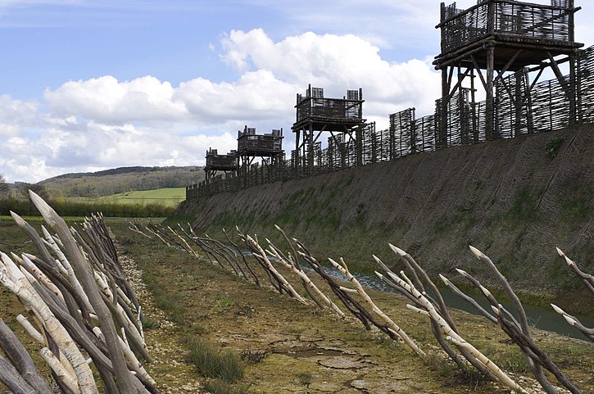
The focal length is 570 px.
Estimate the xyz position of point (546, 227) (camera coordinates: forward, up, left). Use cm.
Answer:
(1364, -73, -602)

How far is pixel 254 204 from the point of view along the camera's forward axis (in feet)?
130

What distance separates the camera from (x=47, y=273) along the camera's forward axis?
362 centimetres

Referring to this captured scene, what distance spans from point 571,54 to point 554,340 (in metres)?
15.3

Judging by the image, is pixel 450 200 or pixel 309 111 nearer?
pixel 450 200

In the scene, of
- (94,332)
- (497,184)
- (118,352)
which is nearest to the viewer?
(118,352)

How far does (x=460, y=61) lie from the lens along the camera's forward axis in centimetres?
2215

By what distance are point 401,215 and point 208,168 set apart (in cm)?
4108

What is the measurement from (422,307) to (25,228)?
4.40 m

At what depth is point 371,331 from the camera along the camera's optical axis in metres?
8.89

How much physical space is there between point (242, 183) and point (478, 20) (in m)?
31.1

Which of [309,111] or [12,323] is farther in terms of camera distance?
[309,111]

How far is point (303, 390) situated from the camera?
20.1ft

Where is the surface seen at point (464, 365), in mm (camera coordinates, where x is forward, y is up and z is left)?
(6723, -1989, -1984)

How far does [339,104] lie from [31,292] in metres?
32.9

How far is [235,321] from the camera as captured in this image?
9952 mm

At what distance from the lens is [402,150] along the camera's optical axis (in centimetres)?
2602

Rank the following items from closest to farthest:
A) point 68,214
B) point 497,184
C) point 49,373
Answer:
point 49,373, point 497,184, point 68,214

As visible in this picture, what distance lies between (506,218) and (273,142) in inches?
1362

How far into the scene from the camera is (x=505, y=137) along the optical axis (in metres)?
19.1

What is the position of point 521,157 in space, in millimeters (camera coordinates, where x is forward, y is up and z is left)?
(16655, 1164, -6638)

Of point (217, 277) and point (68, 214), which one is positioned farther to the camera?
point (68, 214)

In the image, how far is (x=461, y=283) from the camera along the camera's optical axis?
47.3 feet
